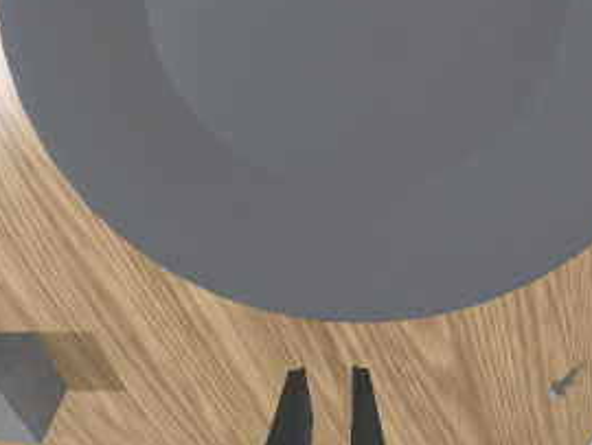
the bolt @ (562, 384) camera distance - 26.3 cm.
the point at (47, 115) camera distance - 20.2 cm.
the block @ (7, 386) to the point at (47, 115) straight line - 15.4 cm.
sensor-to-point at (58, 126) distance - 20.4 cm.
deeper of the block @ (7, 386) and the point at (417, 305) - The block @ (7, 386).
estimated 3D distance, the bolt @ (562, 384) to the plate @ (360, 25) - 20.8 cm.
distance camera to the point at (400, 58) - 18.9 cm.
